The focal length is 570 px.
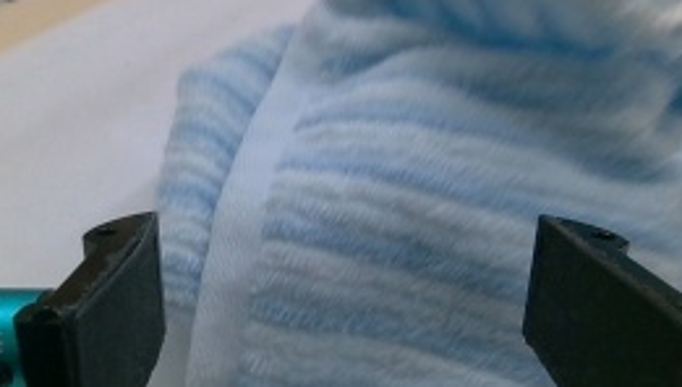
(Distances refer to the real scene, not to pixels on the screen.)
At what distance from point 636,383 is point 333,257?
0.224ft

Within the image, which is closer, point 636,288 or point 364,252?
point 636,288

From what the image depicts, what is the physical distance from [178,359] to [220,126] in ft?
0.213

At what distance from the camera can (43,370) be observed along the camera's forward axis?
0.064 meters

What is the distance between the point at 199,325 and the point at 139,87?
5.82 inches

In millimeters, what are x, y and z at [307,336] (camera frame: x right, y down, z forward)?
(-8, 33, 128)

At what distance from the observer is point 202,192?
13.8 centimetres

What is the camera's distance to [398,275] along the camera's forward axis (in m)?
0.131

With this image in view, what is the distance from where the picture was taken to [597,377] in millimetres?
81

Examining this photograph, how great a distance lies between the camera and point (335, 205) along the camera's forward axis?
0.425 feet

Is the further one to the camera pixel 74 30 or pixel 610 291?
pixel 74 30

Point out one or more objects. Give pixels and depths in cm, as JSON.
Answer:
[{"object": "towel", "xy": [442, 173], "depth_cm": 13.4}]

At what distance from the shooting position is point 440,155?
5.36 inches

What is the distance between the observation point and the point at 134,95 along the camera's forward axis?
0.235m

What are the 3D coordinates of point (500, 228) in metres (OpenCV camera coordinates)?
(0.033, 0.007, 0.120)

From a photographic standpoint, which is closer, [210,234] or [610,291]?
[610,291]

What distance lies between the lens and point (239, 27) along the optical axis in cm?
27.7

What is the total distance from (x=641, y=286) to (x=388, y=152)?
2.70 inches
